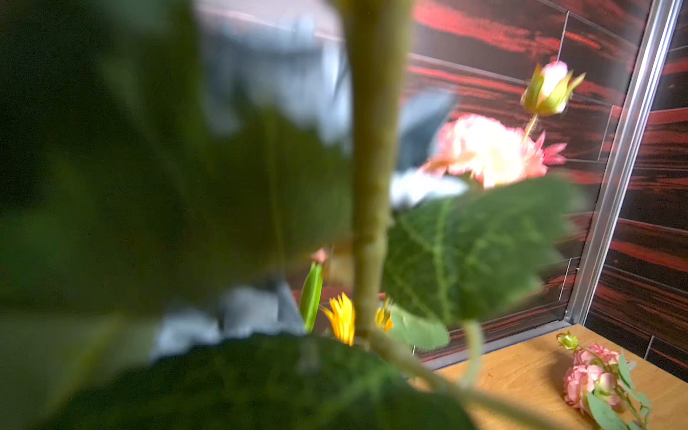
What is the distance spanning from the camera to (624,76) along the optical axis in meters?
0.507

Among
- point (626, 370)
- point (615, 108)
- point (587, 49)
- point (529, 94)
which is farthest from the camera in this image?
point (615, 108)

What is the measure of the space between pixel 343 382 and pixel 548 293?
0.739 meters

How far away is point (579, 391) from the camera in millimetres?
382

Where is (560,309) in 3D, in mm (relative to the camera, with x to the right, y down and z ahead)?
(548, 226, 634)

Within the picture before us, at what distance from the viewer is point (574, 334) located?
1.861 ft

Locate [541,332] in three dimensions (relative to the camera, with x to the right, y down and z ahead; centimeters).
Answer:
(45.0, 25.7, 57.4)

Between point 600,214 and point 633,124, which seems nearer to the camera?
point 633,124

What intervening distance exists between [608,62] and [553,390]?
597 millimetres

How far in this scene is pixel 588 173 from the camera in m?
0.540

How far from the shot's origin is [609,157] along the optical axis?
0.554m

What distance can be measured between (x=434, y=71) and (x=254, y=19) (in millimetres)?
237

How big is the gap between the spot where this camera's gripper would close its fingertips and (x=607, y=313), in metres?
0.819

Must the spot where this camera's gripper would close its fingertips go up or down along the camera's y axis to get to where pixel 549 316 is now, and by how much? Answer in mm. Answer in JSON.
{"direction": "down", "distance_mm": 189}

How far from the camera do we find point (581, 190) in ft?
1.786

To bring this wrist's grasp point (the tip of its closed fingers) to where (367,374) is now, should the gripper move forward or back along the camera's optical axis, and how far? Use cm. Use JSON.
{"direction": "back", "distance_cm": 3.7}

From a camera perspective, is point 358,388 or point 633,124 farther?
point 633,124

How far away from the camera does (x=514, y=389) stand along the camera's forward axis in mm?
423

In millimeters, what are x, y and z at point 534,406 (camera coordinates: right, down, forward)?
(297, 290, 393)

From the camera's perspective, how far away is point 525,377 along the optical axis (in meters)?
0.448

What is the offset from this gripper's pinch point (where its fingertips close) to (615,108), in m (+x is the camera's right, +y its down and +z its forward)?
(0.569, -0.274, 0.425)

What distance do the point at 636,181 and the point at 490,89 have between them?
46.2 cm

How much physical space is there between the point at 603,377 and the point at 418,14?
0.583 meters

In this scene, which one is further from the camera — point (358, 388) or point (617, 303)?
point (617, 303)

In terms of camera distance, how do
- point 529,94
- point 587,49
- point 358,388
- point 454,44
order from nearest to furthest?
point 358,388 → point 529,94 → point 454,44 → point 587,49

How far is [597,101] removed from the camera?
491 millimetres

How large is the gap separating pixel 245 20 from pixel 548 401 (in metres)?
0.669
